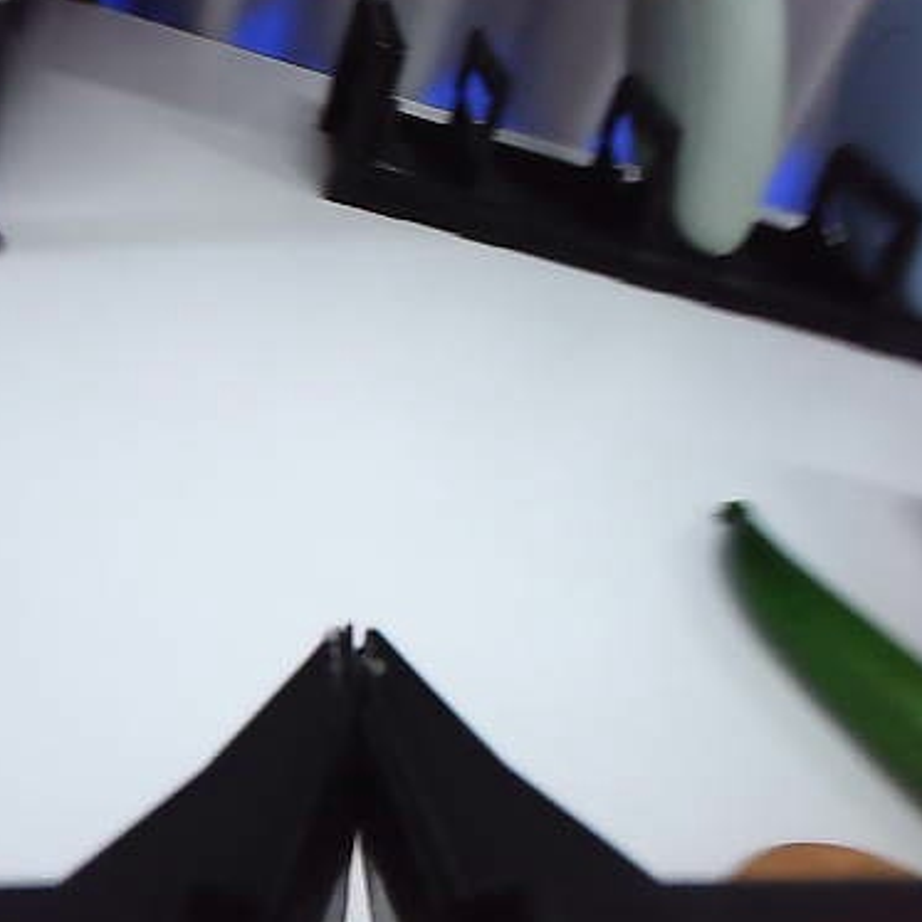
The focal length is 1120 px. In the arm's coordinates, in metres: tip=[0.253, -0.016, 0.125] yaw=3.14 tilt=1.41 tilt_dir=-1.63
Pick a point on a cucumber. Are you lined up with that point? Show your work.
Cucumber: at (905, 700)
Going straight down, the gripper lands: below the picture
Offset right in the picture ≈ 0.194 m
Offset up in the picture ≈ 0.138 m
Picture right, in the arm's axes = (cos(yaw), sin(yaw)) = (cos(3.14), sin(3.14)) = (-1.000, 0.002)
Picture up, in the arm's axes = (-sin(yaw), cos(yaw)) = (-0.002, -1.000)
Move = offset right × picture right + offset up × picture up = 0.194 × (-1.000, 0.002) + 0.138 × (-0.002, -1.000) = (-0.194, -0.138) m
Goal = tip + move = (0.253, -0.016) + (-0.194, -0.138) = (0.059, -0.154) m
Distance to move = √((-0.194)² + (-0.138)²) = 0.238 m
Lined up (within 0.02 m)? 0.238 ≥ 0.02, so no
